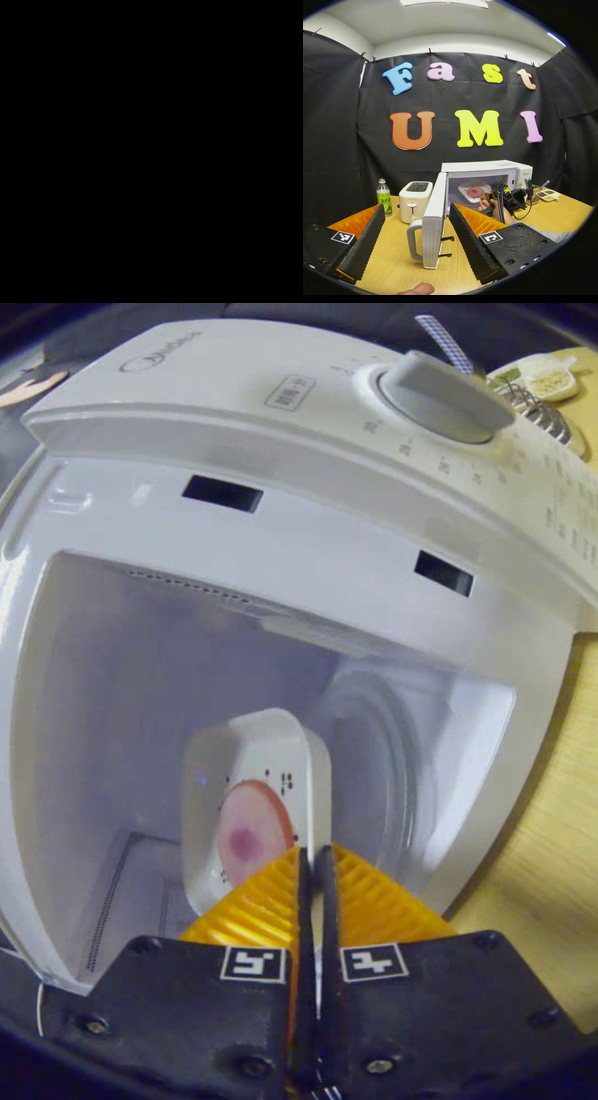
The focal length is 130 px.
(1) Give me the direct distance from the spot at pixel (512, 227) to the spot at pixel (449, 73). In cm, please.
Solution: 111.0
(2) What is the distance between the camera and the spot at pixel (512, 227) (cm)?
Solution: 7.7
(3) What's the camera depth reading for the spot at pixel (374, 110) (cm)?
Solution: 77.4
